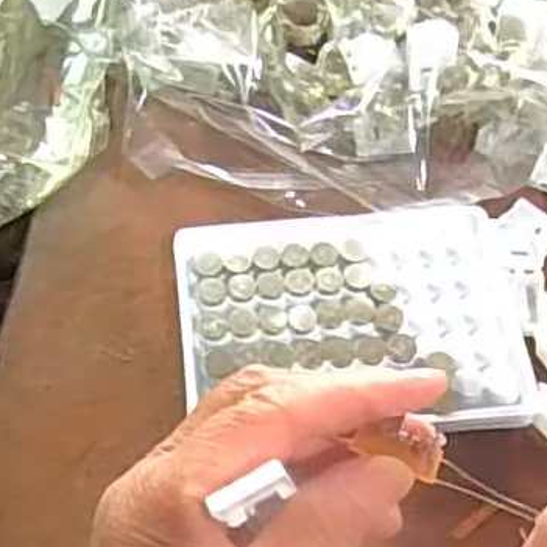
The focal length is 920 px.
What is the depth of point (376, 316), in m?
0.354
